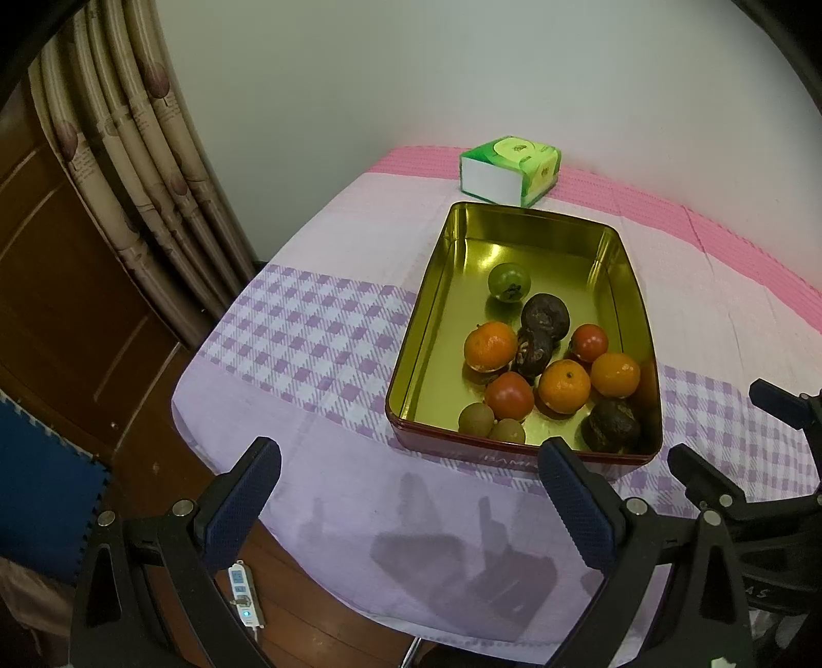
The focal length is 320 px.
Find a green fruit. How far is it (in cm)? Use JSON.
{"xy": [509, 281], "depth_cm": 25.2}
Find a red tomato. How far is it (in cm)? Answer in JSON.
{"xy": [509, 394], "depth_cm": 19.8}
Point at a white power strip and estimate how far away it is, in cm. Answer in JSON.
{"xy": [244, 599], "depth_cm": 50.8}
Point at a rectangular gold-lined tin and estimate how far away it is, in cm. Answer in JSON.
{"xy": [442, 288], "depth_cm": 28.9}
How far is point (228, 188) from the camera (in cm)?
82.1
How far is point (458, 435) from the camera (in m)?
0.17
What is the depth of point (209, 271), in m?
0.91
